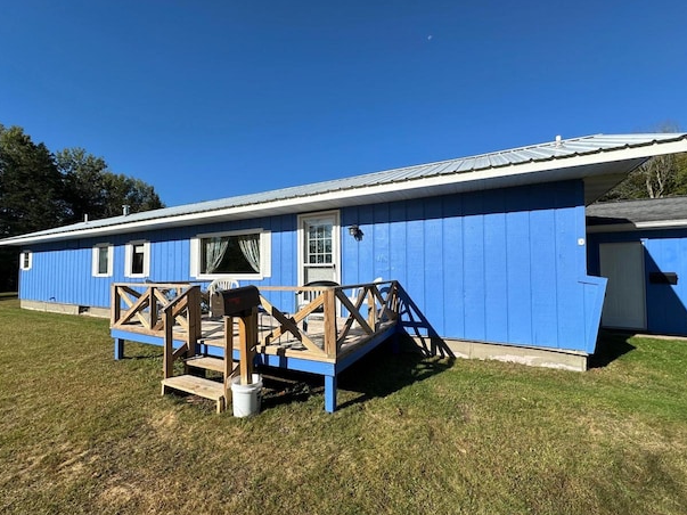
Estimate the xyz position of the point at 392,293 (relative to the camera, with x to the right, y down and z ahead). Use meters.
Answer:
(0.83, 0.61, 5.16)

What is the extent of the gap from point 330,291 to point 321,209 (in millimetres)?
3040

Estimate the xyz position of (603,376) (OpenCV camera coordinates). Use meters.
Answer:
(3.32, 1.52, 3.91)

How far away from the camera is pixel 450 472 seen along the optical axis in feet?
7.19

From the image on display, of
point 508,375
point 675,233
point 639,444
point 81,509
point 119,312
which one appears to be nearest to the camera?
point 81,509

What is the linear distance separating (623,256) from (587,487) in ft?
20.7

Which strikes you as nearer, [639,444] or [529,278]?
[639,444]

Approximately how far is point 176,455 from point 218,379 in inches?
65.7

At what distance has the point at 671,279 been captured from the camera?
237 inches

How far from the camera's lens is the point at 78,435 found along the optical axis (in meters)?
2.68

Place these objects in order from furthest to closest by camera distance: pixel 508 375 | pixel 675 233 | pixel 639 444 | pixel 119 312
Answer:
pixel 675 233, pixel 119 312, pixel 508 375, pixel 639 444

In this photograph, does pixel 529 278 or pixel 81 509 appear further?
pixel 529 278

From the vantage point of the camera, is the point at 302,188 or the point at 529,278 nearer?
the point at 529,278

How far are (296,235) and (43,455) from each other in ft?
15.1

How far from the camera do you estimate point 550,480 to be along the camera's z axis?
2098 millimetres

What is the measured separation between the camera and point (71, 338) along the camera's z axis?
6293 mm

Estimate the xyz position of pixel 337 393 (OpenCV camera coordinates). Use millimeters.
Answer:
(-72, 1631, 3603)

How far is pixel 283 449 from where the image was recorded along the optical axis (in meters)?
2.49

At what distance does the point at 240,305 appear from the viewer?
295 centimetres

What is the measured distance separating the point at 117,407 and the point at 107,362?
1950mm

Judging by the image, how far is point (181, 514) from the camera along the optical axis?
5.90 feet

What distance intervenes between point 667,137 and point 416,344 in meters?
4.00

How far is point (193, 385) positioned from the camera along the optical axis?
3.32 meters
